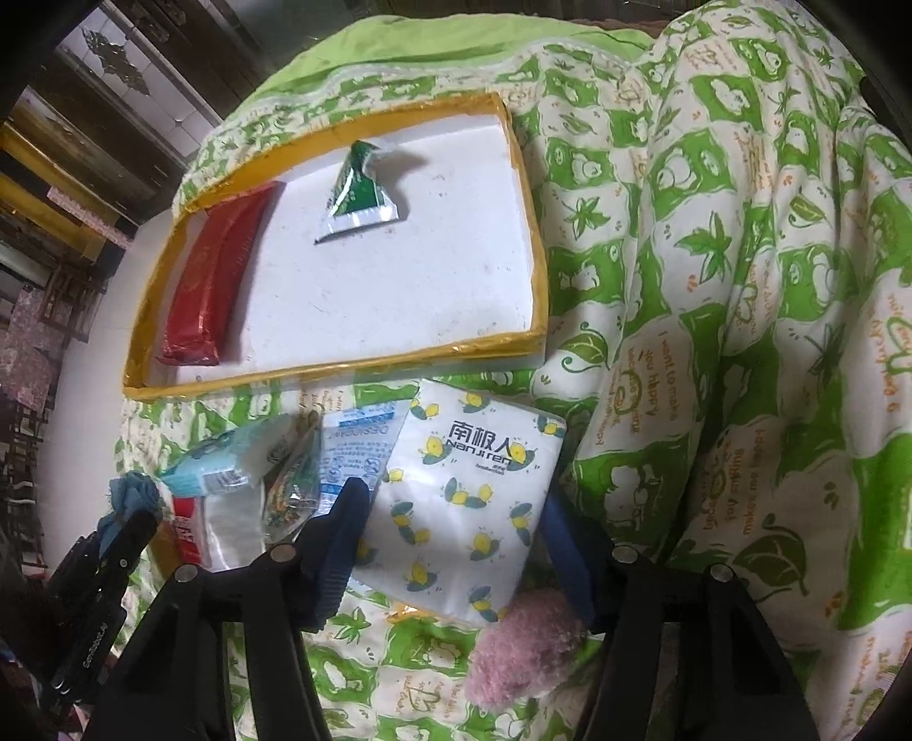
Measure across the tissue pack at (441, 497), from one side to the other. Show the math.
Real size ≈ 5.1 cm
Opposite edges: (379, 478), (536, 528)
Size in the image = √((536 - 379)² + (528 - 478)²) = 165 px
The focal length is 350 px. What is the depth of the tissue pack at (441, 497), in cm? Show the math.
Depth = focal length · real size / size in the image = 350 · 5.1 / 165 = 10.8 cm
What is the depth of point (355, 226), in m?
0.19
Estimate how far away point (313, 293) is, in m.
0.20
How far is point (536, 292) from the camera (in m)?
0.12
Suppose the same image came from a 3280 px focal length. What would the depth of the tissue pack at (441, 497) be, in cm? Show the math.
Depth = focal length · real size / size in the image = 3280 · 5.1 / 165 = 101.4 cm
